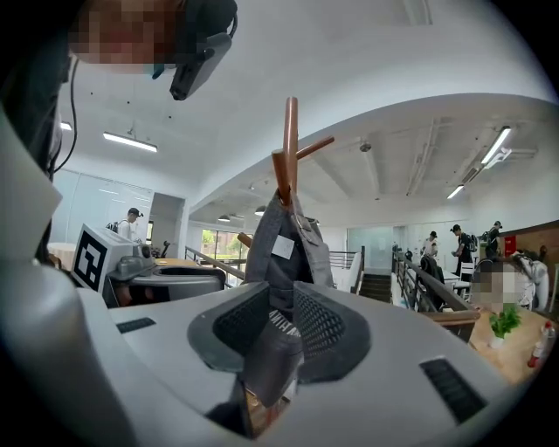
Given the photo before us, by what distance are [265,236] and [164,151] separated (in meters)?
4.305

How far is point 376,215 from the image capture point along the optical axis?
4560 mm

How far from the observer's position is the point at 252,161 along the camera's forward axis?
1.445 meters

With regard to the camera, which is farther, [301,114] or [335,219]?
[335,219]

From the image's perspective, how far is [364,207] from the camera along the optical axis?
15.898ft

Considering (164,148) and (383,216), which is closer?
(164,148)

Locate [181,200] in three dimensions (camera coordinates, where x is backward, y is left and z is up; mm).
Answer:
(-3314, 2858, 581)

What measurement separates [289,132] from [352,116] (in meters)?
0.821

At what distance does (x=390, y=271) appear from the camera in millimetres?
4048

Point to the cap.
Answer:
[272,356]

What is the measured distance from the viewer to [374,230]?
16.199 feet

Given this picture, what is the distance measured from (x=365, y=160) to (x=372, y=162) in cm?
21.9

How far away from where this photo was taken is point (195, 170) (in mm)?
3297

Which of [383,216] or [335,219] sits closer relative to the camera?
[383,216]

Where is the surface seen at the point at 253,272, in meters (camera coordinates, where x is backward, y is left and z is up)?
(-0.187, 0.038, -0.078)

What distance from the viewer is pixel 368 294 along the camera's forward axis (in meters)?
3.738

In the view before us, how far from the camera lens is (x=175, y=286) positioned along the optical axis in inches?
4.12

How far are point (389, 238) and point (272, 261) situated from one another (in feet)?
20.283
